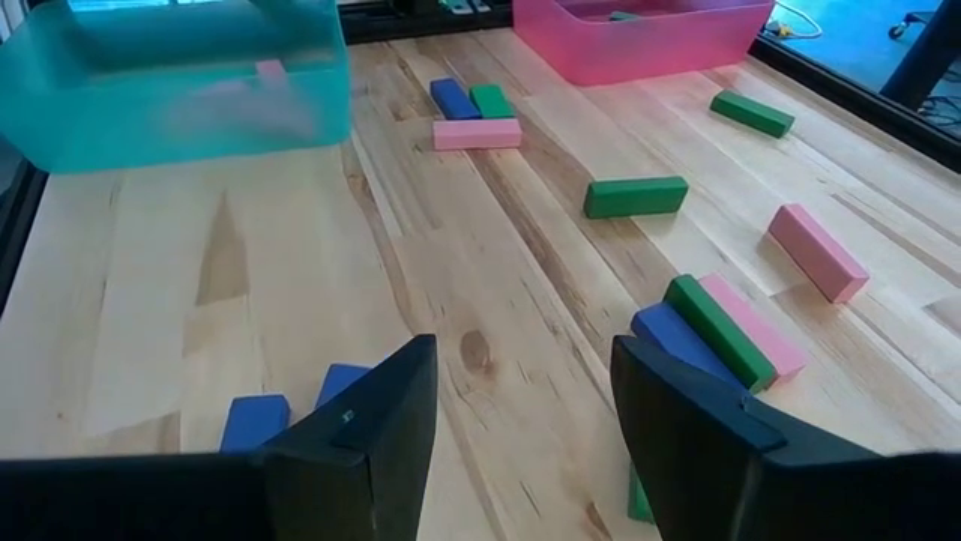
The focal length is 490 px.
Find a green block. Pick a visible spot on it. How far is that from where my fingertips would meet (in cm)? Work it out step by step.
Where the fingertips would meet: pixel (538, 354), depth ≈ 10.9 cm
Green block: pixel (739, 107), depth ≈ 47.2 cm
Forward = object depth - fingertip depth = 47.2 - 10.9 = 36.3 cm
Right of the fingertips ≈ 23.1 cm
Down from the fingertips ≈ -17.7 cm
Straight-line distance = √(forward² + right² + down²) = √(36.3² + 23.1² + (-17.7)²) = 46.5 cm
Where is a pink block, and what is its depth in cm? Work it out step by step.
Position in the image: (826, 262)
Edge pixels: (777, 215), (854, 292)
Size in the image = √((854 - 777)² + (292 - 215)²) = 109 px
Real size ≈ 7.4 cm
Distance = focal length × real size / size in the image = 490 × 7.4 / 109 = 33.3 cm
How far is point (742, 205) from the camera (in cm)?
38.7
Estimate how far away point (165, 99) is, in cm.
35.6
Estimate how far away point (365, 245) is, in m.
0.34
